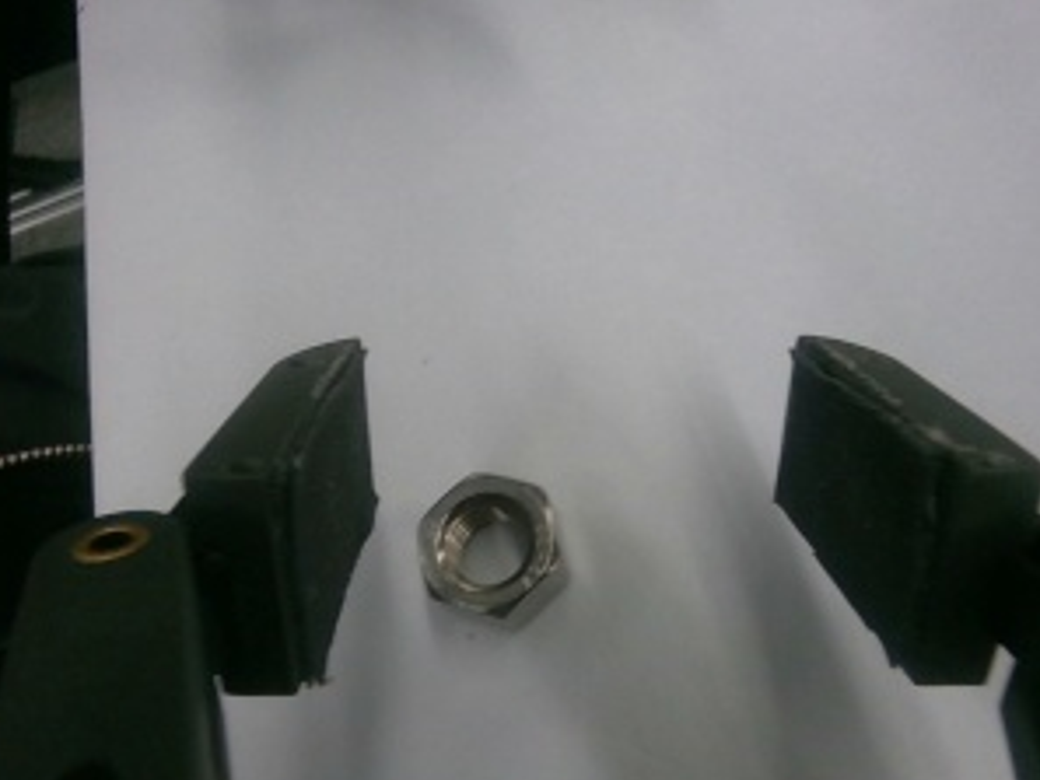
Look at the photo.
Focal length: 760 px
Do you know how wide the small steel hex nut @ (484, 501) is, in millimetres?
about 21 millimetres
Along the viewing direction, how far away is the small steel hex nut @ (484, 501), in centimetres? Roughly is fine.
about 12 centimetres
